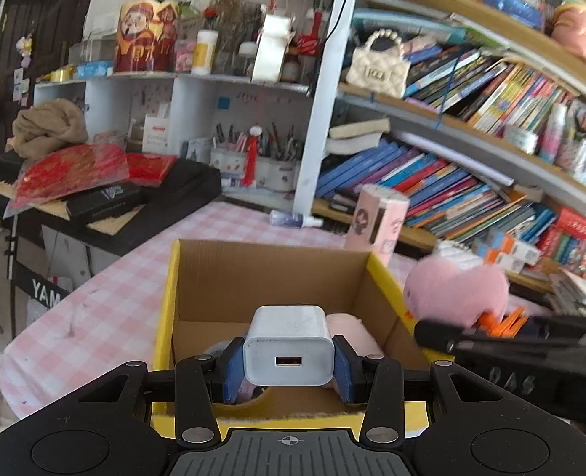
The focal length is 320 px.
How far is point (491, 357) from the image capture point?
0.102 m

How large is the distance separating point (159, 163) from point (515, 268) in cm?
95.5

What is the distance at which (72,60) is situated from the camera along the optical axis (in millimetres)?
814

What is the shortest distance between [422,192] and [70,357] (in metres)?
0.767

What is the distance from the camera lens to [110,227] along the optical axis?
0.533m

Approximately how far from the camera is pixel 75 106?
82.8cm

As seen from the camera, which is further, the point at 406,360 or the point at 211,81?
the point at 211,81

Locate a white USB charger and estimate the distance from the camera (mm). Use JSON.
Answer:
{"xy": [288, 347], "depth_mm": 121}

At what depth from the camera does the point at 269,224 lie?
0.698 m

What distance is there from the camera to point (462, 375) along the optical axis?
0.259 ft

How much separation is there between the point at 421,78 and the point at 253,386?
68.3 cm

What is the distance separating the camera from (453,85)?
0.598 m

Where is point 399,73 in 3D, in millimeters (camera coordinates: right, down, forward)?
(219, -346, 563)

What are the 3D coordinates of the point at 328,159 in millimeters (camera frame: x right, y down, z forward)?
(89, -197, 771)

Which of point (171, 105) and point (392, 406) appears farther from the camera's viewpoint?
point (171, 105)

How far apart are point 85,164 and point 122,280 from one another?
0.487 meters

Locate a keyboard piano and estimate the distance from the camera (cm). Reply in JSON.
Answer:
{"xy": [130, 212], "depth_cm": 58.6}

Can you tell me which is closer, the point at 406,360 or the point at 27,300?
the point at 406,360

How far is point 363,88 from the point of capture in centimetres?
60.1
